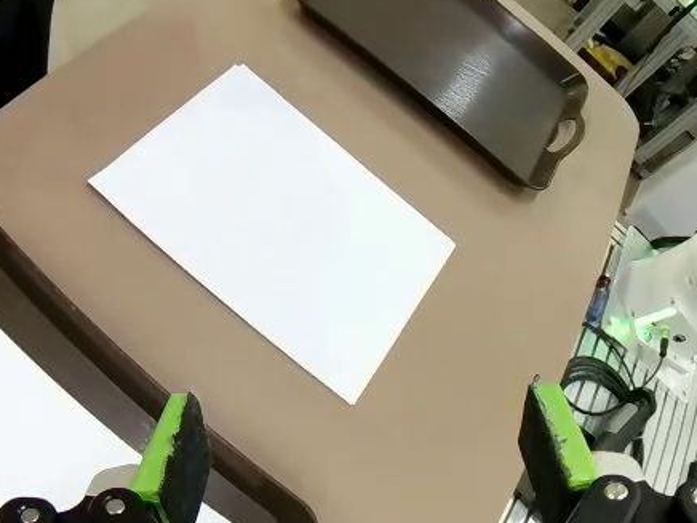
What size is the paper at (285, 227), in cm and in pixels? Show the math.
Actual size ≈ 29.6 cm
Opposite edges: (162, 123), (403, 327)
Size in the image = √((403 − 162)² + (327 − 123)²) = 316 px
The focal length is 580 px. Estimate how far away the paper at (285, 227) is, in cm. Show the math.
Distance from the camera = focal length × actual size ÷ size in the image = 580 × 29.6 ÷ 316 = 54.3 cm
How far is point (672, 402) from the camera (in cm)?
83.7
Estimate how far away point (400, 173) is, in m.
0.61
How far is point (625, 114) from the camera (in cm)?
88.2
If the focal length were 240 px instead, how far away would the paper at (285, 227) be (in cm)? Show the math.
Distance from the camera = focal length × actual size ÷ size in the image = 240 × 29.6 ÷ 316 = 22.5 cm
